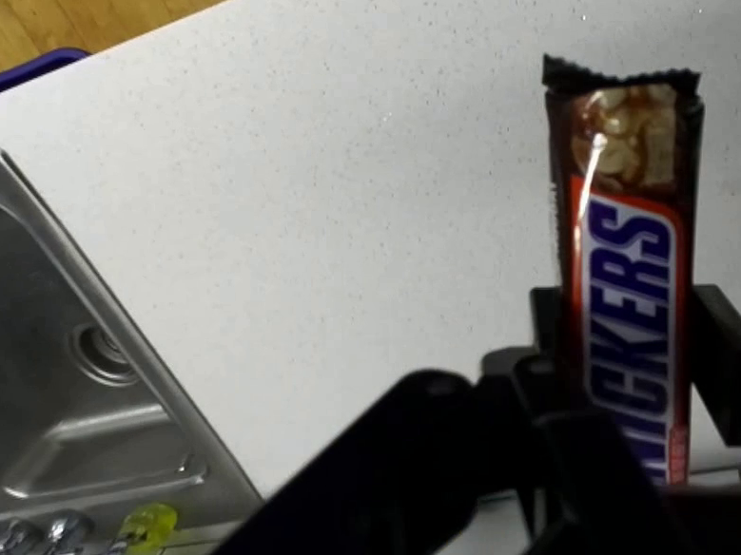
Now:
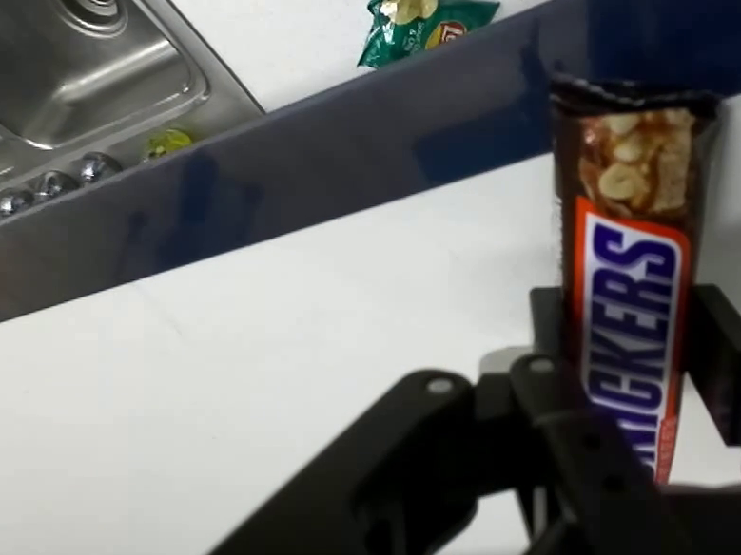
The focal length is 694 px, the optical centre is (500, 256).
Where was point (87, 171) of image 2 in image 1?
[57, 527]
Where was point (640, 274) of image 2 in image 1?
moved
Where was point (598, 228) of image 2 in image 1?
moved
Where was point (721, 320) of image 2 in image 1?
on the gripper
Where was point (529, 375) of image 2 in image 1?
on the gripper
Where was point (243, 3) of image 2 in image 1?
[263, 409]
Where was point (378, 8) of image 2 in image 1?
hidden
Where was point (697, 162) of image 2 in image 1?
moved
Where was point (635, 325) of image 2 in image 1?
moved
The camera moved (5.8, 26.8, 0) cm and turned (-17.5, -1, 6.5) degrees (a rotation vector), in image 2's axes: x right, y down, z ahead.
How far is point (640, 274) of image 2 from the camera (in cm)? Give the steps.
In image 1: it moved, so can't triangulate
Estimated depth ≈ 14.7 cm
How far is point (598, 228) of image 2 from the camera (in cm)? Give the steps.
In image 1: it moved, so can't triangulate
Estimated depth ≈ 14.4 cm
